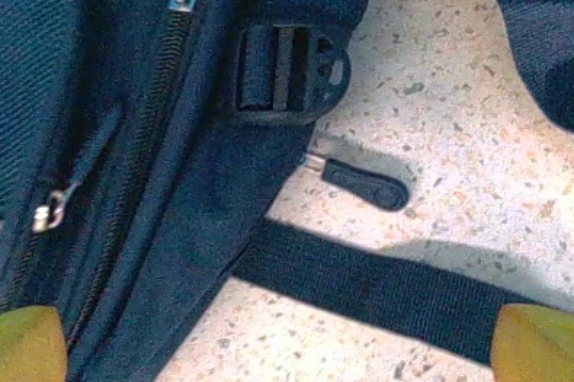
Question: Would a line sliding down from the top of the photo reach the black plastic buckle at x=289, y=68 before the black webbing strap at x=384, y=286?
Answer: Yes.

Question: Suppose the black webbing strap at x=384, y=286 is dragged straight away from the black plastic buckle at x=289, y=68. Which way does it move in the camera's view, right or left?
Answer: Right.

Question: With the gripper at the image centre, which of its sides is less likely to bump the black webbing strap at x=384, y=286, right or left?
Answer: Left.

